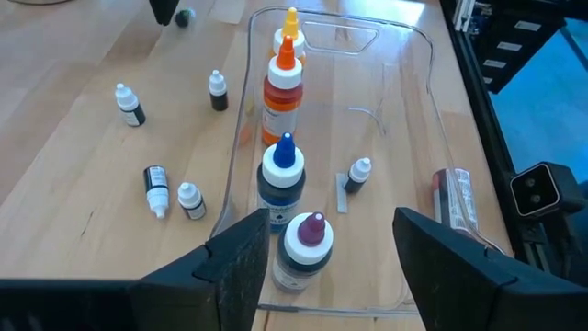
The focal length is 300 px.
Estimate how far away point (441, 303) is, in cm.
7.4
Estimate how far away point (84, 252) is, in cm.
24.1
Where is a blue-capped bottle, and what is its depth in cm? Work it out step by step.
Location: (280, 169)
Endpoints: (258, 184), (304, 181)
Span in pixels = sqrt((304 - 258)^2 + (184 - 181)^2) = 46 px
True span: about 3.2 cm
Depth = focal length * true span / span in pixels = 300 * 3.2 / 46 = 20.9 cm
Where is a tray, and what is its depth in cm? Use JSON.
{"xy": [368, 114], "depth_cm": 36.4}
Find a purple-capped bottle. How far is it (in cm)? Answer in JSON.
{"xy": [307, 238], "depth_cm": 16.2}
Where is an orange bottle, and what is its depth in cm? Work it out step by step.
Location: (282, 82)
Endpoints: (263, 89), (301, 91)
Span in pixels = sqrt((301 - 263)^2 + (91 - 89)^2) = 38 px
True span: about 3.3 cm
Depth = focal length * true span / span in pixels = 300 * 3.3 / 38 = 26.1 cm
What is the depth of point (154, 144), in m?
0.304
